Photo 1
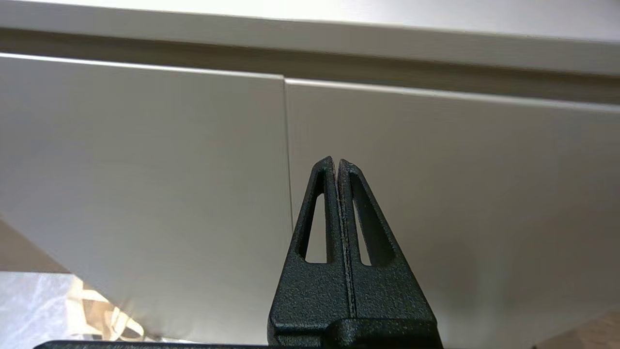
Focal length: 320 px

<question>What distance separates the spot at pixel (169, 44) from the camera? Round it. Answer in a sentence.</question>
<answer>The distance from the camera to the spot at pixel (169, 44) is 26 centimeters.</answer>
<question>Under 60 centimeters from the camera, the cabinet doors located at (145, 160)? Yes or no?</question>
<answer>yes</answer>
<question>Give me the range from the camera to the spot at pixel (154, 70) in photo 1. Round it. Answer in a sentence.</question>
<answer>The estimated depth of the spot at pixel (154, 70) in photo 1 from the camera is 27 centimeters.</answer>
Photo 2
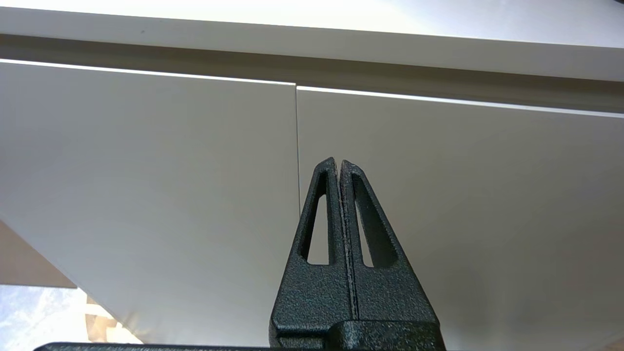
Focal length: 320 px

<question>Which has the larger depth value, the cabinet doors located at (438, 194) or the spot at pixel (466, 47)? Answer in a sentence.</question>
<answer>Checking the cabinet doors located at (438, 194) against the spot at pixel (466, 47), the farther from the camera turns out to be the cabinet doors located at (438, 194).</answer>
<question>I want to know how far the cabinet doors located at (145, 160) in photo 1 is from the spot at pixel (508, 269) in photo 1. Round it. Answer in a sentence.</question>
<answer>Going straight from the cabinet doors located at (145, 160) in photo 1 to the spot at pixel (508, 269) in photo 1 covers 49 centimeters.</answer>
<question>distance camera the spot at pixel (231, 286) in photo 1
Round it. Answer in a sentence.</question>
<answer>Seen from the camera, the spot at pixel (231, 286) in photo 1 lies at a depth of 59 centimeters.</answer>
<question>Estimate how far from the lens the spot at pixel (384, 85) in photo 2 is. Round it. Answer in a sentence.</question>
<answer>The distance from the camera to the spot at pixel (384, 85) in photo 2 is 26 centimeters.</answer>
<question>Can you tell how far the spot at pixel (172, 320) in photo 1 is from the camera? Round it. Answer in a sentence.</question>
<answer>The spot at pixel (172, 320) in photo 1 appears at a camera distance of 81 centimeters.</answer>
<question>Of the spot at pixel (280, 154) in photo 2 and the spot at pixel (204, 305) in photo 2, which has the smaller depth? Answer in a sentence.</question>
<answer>Looking at the spot at pixel (280, 154) in photo 2 and the spot at pixel (204, 305) in photo 2, what sits nearer the lens is the spot at pixel (280, 154) in photo 2.</answer>
